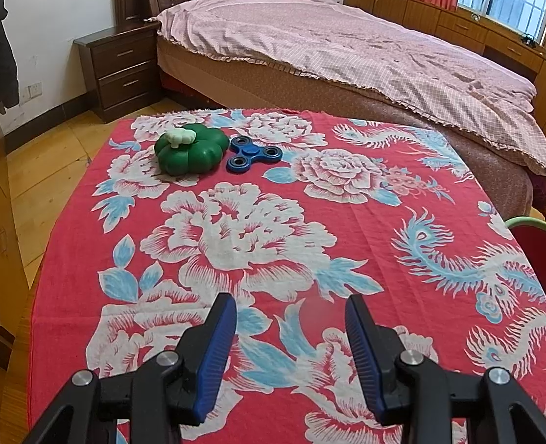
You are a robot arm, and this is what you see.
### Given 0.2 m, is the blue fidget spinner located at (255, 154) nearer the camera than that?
no

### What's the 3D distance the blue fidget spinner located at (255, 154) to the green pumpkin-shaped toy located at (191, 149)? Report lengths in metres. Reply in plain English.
Estimated: 0.079 m.

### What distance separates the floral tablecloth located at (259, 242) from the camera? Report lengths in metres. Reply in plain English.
Roughly 0.283 m from the viewpoint.

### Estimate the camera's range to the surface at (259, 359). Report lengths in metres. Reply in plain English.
About 0.207 m from the camera.

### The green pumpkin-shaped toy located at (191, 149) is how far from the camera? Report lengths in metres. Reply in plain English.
That's 0.338 m.

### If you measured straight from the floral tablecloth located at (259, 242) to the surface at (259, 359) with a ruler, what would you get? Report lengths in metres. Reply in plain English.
Straight line: 0.112 m.

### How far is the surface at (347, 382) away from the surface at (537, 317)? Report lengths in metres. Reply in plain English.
Roughly 0.234 m.

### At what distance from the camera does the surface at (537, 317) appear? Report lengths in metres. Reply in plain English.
Roughly 0.220 m from the viewpoint.

